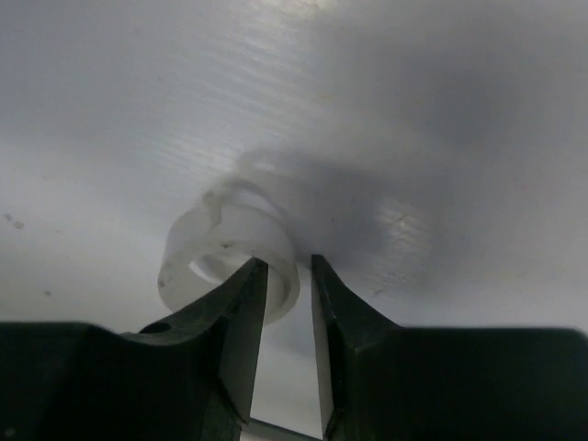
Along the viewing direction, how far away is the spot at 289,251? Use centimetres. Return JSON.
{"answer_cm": 14.4}
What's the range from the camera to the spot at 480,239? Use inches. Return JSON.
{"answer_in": 5.3}
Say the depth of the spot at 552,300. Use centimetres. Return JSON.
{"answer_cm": 14.3}
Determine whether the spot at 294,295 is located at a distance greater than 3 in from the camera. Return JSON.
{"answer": true}
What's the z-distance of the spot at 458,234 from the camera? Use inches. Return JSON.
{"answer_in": 5.3}
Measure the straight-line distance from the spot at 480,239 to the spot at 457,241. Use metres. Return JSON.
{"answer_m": 0.008}
